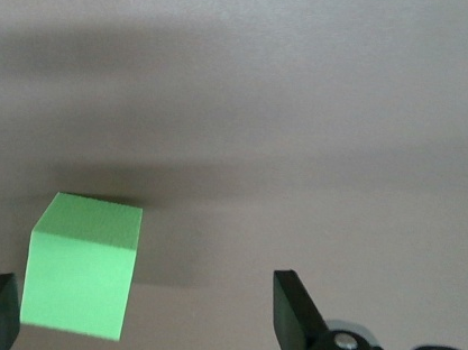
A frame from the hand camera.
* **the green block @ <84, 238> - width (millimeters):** 59
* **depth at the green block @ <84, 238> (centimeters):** 25
